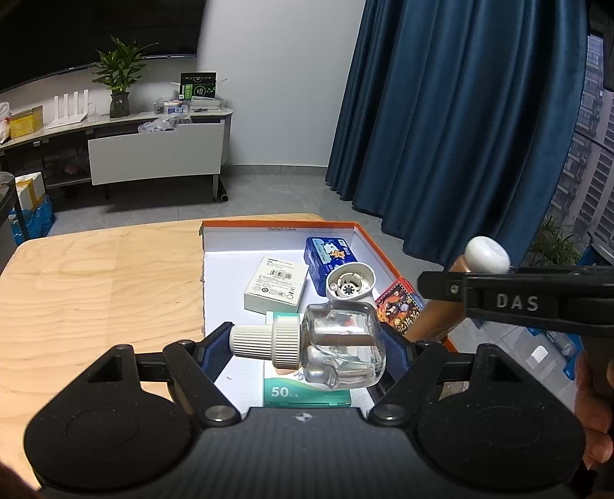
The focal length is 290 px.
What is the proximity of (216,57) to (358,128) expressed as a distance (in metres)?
0.90

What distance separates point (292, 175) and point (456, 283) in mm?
1811

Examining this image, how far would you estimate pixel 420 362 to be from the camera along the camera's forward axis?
85 millimetres

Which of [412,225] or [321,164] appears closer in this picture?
[412,225]

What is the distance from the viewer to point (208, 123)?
104.4cm

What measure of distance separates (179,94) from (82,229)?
877mm

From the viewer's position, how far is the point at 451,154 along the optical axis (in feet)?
3.27

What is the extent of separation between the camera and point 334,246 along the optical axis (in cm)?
38.4

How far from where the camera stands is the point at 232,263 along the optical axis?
357 millimetres

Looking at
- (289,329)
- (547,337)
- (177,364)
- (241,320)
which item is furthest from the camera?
(547,337)

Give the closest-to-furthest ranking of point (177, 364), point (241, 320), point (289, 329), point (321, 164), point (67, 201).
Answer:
point (177, 364)
point (289, 329)
point (241, 320)
point (67, 201)
point (321, 164)

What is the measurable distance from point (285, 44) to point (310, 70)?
224 mm

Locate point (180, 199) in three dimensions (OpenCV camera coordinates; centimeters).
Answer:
(-64.4, -32.7, 133.8)

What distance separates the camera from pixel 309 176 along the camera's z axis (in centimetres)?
189.9

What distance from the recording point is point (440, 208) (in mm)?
1128

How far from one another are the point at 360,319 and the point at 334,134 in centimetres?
185.2

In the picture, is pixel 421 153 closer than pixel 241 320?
No

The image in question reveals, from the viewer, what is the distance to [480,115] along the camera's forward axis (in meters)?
0.87

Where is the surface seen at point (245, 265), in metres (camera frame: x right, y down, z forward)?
(-0.079, 0.003, 0.359)

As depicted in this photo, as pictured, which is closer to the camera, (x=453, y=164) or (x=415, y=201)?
(x=453, y=164)

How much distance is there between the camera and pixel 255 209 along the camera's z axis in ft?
4.51

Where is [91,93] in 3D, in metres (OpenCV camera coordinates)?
(-1.143, -0.896, 0.983)

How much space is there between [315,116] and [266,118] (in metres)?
0.31
